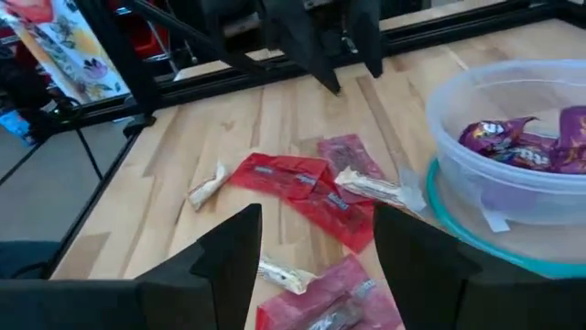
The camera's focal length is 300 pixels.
Someone named the side of the red candy packet at (294,178) that the purple packet at (489,136) is on and got it wrong. Which side did they name, left or right? Answer: left
If I'm facing the camera, should I look to my right or left of the red candy packet at (294,178) to find the purple packet at (489,136)? Answer: left
